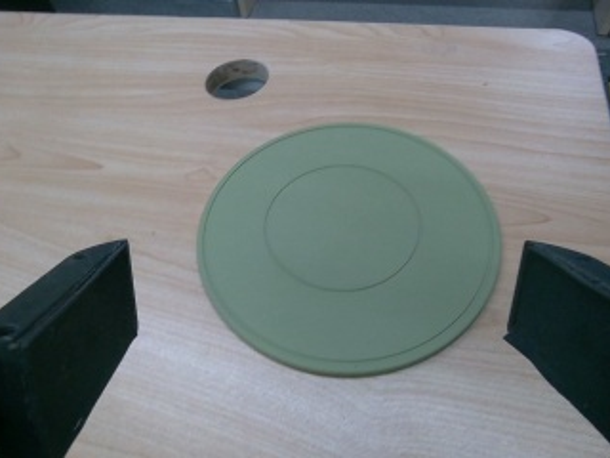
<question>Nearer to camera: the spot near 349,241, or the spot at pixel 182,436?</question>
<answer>The spot at pixel 182,436</answer>
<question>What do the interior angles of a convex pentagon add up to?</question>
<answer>540 degrees</answer>
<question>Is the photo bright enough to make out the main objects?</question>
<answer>Yes, the lighting is fairly even and the main objects are easy to see.</answer>
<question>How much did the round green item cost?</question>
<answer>Can't tell from the photo.</answer>
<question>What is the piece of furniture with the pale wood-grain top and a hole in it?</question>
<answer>Table</answer>
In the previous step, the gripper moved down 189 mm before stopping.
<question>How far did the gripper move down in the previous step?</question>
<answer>It moved down 189 mm.</answer>
